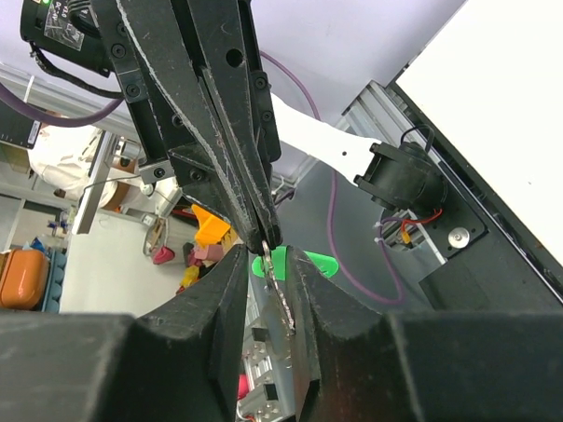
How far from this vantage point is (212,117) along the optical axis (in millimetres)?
144

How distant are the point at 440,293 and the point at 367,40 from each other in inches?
17.89

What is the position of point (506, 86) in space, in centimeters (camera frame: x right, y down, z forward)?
(31.6, -17.6, 51.5)

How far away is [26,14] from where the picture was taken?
19.8 centimetres

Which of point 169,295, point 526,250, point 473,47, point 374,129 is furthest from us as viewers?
point 169,295

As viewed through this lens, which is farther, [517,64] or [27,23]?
[517,64]

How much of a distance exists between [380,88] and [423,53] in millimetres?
96

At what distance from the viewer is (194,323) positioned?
0.234ft

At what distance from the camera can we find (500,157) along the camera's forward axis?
0.498 metres

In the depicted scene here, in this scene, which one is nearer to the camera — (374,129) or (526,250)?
(526,250)

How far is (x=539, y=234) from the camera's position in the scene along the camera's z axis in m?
0.438

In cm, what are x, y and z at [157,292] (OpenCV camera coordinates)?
(-85.9, 56.6, 251.5)

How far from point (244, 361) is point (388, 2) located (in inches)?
30.08

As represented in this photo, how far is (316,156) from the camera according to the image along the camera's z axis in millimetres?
501

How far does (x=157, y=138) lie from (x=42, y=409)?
0.181 m

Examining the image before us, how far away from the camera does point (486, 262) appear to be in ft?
1.558

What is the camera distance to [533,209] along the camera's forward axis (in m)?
0.450
